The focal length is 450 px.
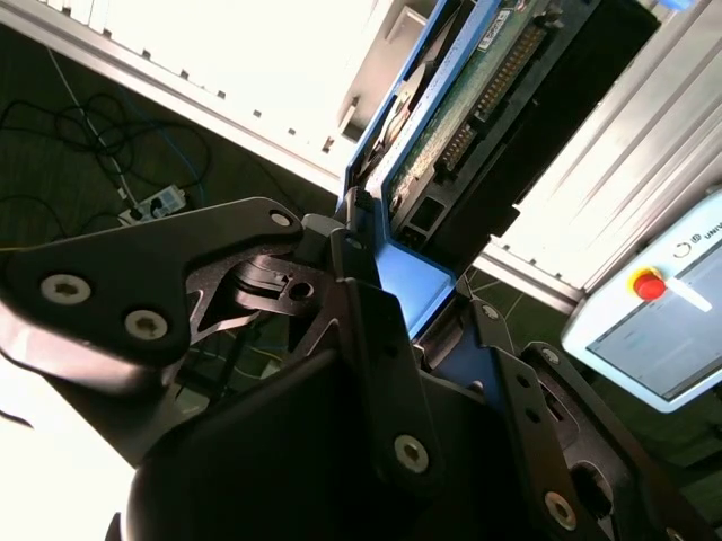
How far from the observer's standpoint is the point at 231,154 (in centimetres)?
135.1

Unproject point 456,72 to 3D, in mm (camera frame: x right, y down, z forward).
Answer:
(31, -62, 140)

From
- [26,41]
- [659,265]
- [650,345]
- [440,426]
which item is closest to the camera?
[440,426]

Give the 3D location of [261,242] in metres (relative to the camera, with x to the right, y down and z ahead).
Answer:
(-0.022, -0.006, 0.100)

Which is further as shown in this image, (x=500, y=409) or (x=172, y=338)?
(x=500, y=409)

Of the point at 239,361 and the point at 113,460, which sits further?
the point at 239,361

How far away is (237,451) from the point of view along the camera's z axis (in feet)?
0.201

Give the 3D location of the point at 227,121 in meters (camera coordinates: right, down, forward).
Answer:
(-0.140, -0.156, 0.470)

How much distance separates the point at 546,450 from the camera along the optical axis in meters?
0.082

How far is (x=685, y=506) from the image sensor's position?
0.090m

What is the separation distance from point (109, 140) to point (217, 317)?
148.8 cm

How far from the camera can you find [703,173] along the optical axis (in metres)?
0.475

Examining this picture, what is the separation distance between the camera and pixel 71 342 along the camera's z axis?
6.2 cm

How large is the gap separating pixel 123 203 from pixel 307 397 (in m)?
1.576

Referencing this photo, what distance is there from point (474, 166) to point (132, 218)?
1546 mm

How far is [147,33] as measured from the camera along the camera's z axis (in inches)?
16.98

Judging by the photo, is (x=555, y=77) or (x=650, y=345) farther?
(x=650, y=345)

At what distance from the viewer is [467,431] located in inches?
3.36

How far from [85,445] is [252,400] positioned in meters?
0.024

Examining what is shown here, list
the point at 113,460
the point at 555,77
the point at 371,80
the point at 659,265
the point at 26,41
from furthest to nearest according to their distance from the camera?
the point at 26,41 > the point at 659,265 > the point at 371,80 > the point at 555,77 > the point at 113,460

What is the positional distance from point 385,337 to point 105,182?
5.159ft

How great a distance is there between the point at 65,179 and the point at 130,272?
1624 millimetres

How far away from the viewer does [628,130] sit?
0.458 meters
